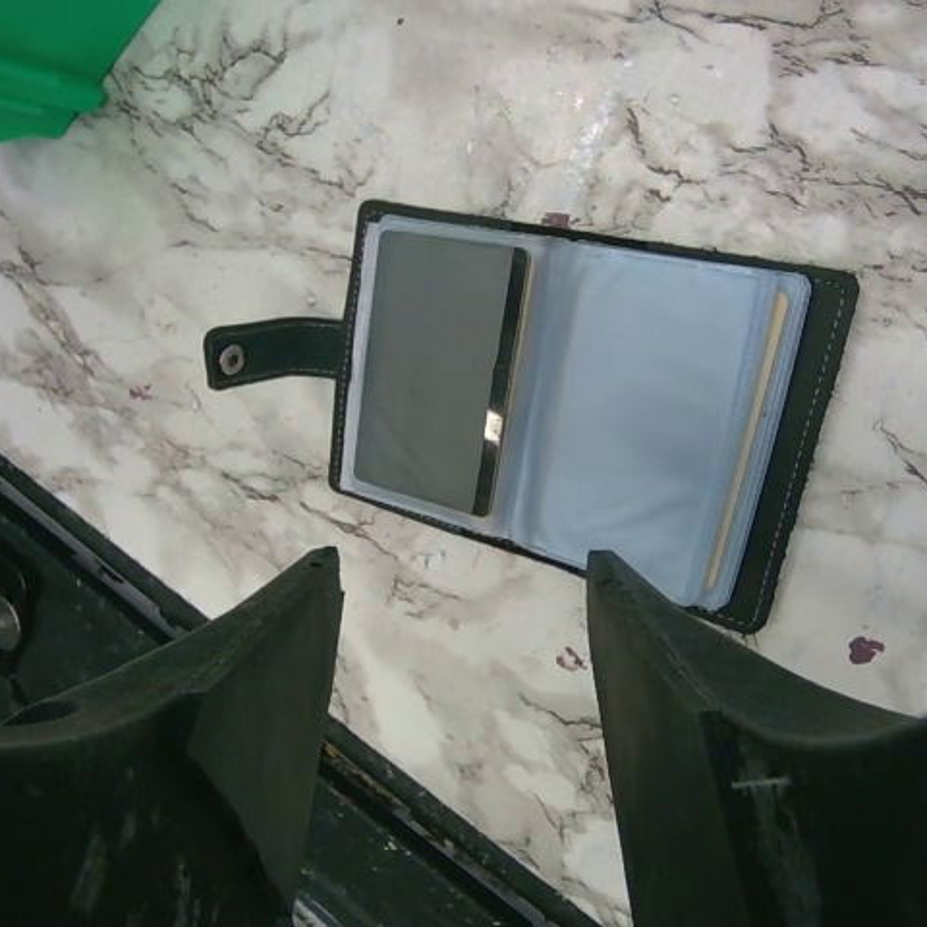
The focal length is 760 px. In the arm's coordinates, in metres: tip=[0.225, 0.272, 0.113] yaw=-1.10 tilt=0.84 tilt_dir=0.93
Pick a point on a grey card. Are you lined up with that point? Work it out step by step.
Grey card: at (437, 367)
Going straight down, the gripper lands at: (604, 496)
Offset right in the image ≈ -0.057 m
Offset up in the image ≈ 0.039 m
Image right, in the arm's axes = (cos(yaw), sin(yaw)) = (cos(-1.10), sin(-1.10)) = (0.454, -0.891)
Image up, in the arm's axes = (-sin(yaw), cos(yaw)) = (0.891, 0.454)
Move = offset right · image right + offset up · image up = -0.057 · (0.454, -0.891) + 0.039 · (0.891, 0.454) = (0.009, 0.068) m
New position = tip + move = (0.225, 0.272) + (0.009, 0.068) = (0.234, 0.340) m
Distance to move = √(0.009² + 0.068²) = 0.069 m
Lined up (within 0.02 m)? 0.069 ≥ 0.02, so no
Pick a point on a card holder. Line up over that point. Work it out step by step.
Card holder: at (638, 416)
Going straight down, the gripper lands at: (604, 496)
Offset right in the image ≈ 0.010 m
Offset up in the image ≈ 0.025 m
Image right, in the arm's axes = (cos(yaw), sin(yaw)) = (cos(-1.10), sin(-1.10)) = (0.454, -0.891)
Image up, in the arm's axes = (-sin(yaw), cos(yaw)) = (0.891, 0.454)
Move = offset right · image right + offset up · image up = 0.010 · (0.454, -0.891) + 0.025 · (0.891, 0.454) = (0.027, 0.002) m
New position = tip + move = (0.225, 0.272) + (0.027, 0.002) = (0.252, 0.274) m
Distance to move = √(0.027² + 0.002²) = 0.027 m
Lined up before moving (within 0.02 m)? 0.027 ≥ 0.02, so no
